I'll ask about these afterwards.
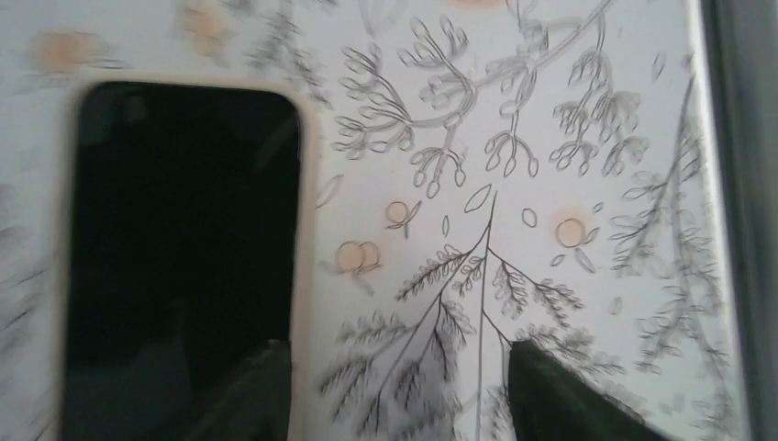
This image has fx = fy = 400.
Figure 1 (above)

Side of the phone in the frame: left.
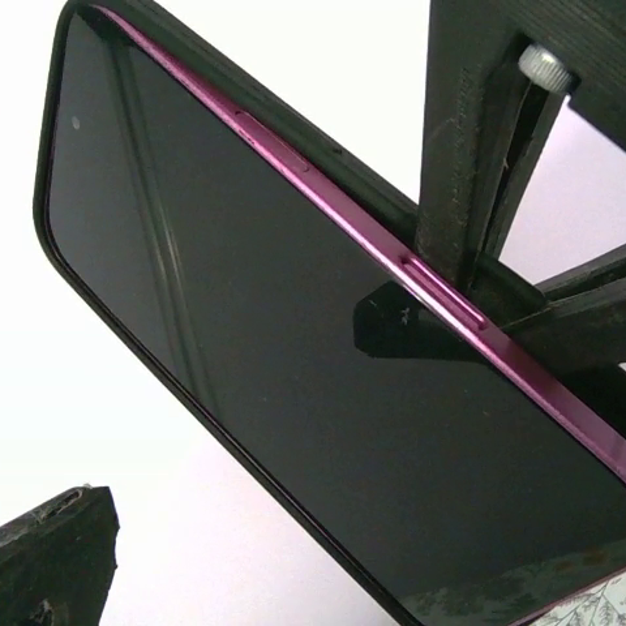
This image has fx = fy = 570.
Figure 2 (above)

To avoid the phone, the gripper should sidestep left.
